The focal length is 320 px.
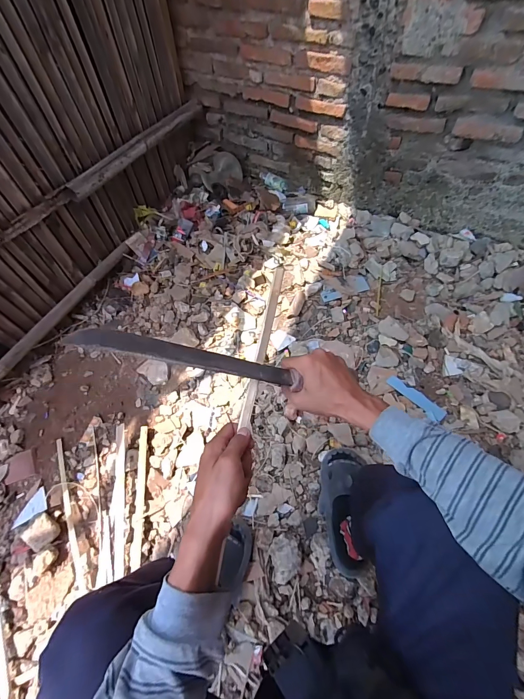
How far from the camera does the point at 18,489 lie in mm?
971

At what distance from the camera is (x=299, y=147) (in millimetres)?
1456

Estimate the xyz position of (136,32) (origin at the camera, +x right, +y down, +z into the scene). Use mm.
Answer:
(-454, -1142, 1156)

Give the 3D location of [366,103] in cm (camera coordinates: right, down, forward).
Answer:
(40.0, -93.4, 121.9)

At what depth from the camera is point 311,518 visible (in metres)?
0.885

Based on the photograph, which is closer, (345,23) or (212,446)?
(212,446)

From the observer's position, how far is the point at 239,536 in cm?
82.9

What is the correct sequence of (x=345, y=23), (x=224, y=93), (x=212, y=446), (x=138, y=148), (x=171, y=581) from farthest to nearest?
(x=224, y=93) → (x=138, y=148) → (x=345, y=23) → (x=212, y=446) → (x=171, y=581)

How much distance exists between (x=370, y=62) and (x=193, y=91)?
842 millimetres

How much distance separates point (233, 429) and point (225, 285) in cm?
97.5

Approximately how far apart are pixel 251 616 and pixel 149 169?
5.484 ft

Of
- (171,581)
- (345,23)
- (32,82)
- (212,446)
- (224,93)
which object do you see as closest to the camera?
(171,581)

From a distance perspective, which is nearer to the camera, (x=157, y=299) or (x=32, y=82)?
(x=32, y=82)

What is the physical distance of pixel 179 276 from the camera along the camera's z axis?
136.6 cm

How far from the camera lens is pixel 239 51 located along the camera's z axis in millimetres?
1307

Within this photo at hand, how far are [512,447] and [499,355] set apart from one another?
1.145 feet

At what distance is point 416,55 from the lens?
106.3cm

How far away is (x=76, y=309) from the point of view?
1292 mm

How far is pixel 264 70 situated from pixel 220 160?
0.415 metres

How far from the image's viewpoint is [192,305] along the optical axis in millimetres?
1282

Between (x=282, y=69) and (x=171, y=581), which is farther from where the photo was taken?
(x=282, y=69)

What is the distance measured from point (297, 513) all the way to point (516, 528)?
655 millimetres

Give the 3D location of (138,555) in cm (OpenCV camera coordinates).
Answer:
(-32.4, 53.9, 84.0)
